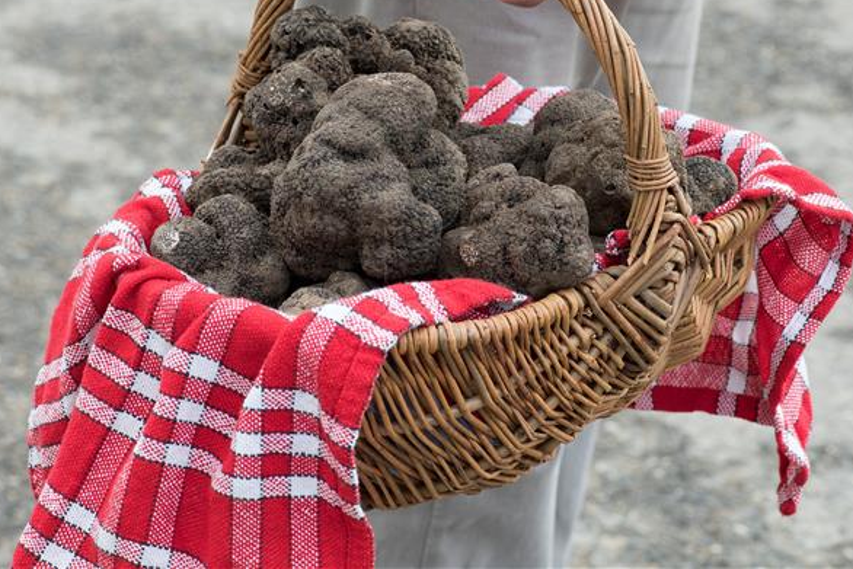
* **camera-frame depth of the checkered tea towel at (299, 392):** 97.4 cm
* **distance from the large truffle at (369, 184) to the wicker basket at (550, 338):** 12.7 cm
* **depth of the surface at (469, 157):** 113.1 cm
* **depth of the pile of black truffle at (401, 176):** 106.0 cm
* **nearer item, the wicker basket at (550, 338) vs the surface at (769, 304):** the wicker basket at (550, 338)
